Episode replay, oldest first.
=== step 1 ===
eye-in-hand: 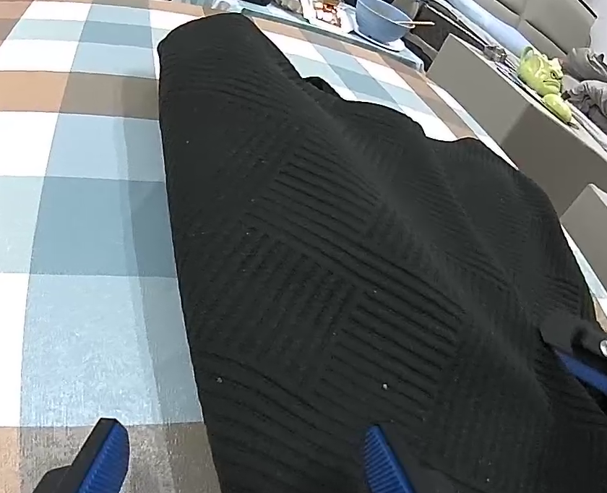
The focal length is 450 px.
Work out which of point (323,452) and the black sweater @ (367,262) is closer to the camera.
Point (323,452) sits closer.

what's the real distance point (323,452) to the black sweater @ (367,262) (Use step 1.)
I get 7.8 cm.

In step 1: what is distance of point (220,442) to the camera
It's 12.5 cm away.

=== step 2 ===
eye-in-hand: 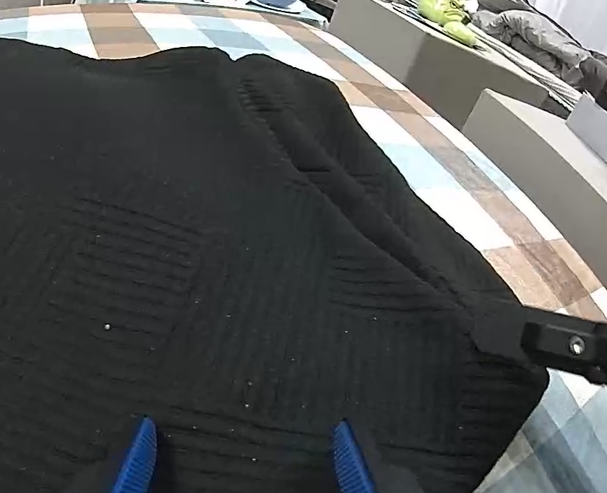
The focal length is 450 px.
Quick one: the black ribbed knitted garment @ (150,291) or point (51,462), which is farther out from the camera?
The black ribbed knitted garment @ (150,291) lies farther out.

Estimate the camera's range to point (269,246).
Roughly 19.6 cm from the viewpoint.

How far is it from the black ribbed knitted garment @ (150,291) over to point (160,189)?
Straight line: 6.1 cm.

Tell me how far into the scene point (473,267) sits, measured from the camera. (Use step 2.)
I'd estimate 26.9 cm.

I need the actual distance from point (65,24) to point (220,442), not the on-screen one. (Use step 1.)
~41.5 cm

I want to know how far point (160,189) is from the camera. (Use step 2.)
19.8 cm, roughly.

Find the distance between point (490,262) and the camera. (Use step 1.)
It's 25.1 cm away.

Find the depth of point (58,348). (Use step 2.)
Its depth is about 12.7 cm.

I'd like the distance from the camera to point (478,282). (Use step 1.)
I'd estimate 23.1 cm.

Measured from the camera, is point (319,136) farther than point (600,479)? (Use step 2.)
yes

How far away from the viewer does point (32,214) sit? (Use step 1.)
Close to 18.3 cm.

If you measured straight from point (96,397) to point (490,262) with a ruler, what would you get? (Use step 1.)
Close to 22.0 cm.

